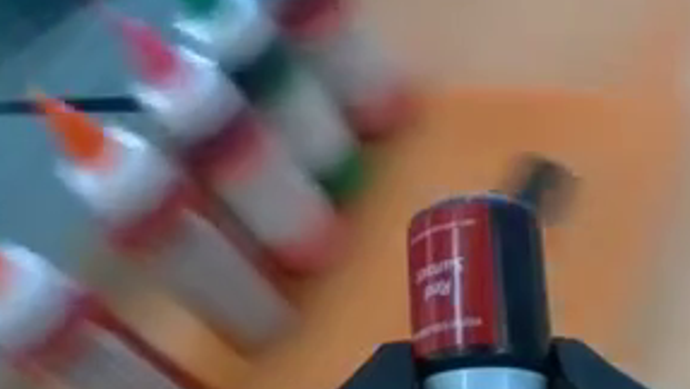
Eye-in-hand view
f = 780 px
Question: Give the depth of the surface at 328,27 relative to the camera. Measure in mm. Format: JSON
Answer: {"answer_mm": 325}

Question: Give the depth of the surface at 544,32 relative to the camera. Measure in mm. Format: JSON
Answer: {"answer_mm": 355}

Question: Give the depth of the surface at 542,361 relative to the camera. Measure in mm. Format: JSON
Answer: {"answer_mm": 95}

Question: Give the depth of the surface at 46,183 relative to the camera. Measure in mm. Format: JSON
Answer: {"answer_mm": 2361}

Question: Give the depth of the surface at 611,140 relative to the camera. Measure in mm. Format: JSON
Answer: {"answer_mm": 290}

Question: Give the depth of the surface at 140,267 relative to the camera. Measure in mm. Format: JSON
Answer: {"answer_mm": 275}

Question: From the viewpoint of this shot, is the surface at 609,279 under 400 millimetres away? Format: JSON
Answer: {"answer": true}

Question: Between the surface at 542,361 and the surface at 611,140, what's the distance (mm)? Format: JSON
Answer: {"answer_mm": 213}

